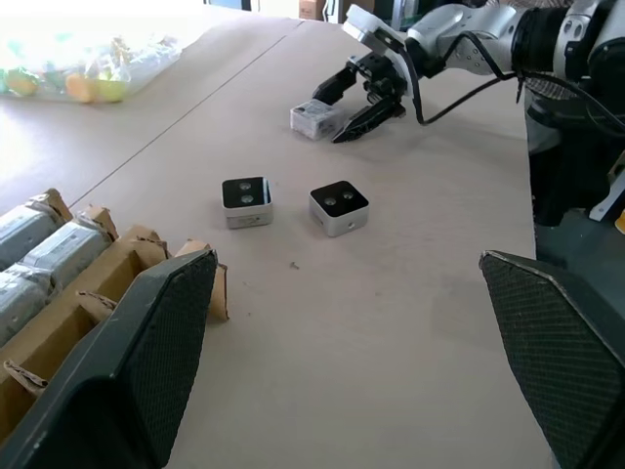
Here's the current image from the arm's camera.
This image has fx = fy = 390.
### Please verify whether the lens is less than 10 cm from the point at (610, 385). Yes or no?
yes

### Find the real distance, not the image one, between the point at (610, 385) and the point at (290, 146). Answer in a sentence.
Going straight from the point at (610, 385) to the point at (290, 146) covers 37.3 cm.

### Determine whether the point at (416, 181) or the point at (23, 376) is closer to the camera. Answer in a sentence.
Of the point at (23, 376) and the point at (416, 181), the one nearer the lens is the point at (23, 376).

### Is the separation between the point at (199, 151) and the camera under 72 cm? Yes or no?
yes

